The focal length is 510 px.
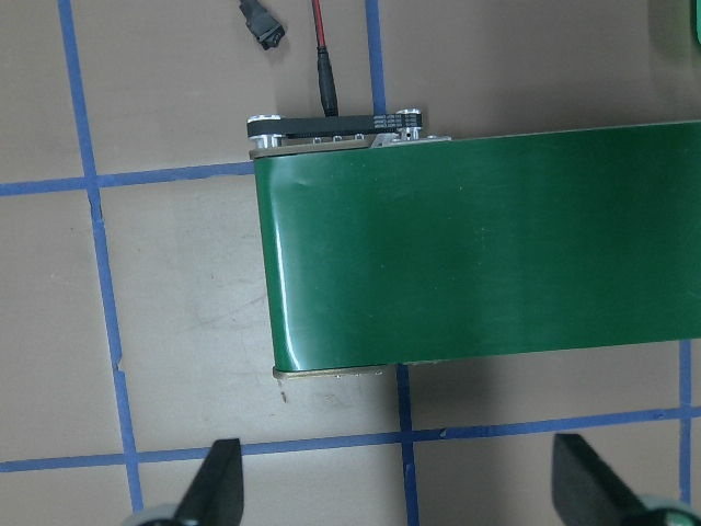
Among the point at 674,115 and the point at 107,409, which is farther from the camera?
the point at 107,409

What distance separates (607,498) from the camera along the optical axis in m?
0.11

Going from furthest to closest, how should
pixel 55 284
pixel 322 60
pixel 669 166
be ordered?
1. pixel 55 284
2. pixel 322 60
3. pixel 669 166

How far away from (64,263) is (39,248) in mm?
23

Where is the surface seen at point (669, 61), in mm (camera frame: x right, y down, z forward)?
(250, -161, 400)

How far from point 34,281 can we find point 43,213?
57mm

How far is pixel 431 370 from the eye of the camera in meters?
0.43

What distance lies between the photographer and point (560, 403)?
17.07 inches

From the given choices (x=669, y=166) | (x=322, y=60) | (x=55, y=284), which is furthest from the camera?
(x=55, y=284)

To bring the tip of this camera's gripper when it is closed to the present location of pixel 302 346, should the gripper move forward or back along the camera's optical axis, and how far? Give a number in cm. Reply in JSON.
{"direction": "forward", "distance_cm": 19.4}

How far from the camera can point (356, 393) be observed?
1.421 ft

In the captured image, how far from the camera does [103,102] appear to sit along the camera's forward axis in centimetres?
40.5

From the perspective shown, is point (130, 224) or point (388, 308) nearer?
point (388, 308)

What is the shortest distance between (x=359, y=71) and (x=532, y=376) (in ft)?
0.95

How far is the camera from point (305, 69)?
401 millimetres

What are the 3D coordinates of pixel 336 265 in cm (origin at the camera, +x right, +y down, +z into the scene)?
(-1.1, 0.1, 34.9)

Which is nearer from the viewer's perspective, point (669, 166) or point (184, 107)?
point (669, 166)

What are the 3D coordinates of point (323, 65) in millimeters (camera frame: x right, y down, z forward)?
(-23, -155, 394)

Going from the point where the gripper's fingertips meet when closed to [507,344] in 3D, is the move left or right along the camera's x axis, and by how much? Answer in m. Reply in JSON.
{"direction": "right", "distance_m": 0.095}

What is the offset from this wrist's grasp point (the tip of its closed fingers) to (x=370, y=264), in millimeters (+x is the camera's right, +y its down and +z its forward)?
(-1, -58, 189)

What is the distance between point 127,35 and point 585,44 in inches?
14.17

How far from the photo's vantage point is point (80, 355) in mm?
430

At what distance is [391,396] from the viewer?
0.43 meters

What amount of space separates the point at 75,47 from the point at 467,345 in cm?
37.8

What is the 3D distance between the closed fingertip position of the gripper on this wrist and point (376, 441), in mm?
293

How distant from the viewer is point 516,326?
1.156ft

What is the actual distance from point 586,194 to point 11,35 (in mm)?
452
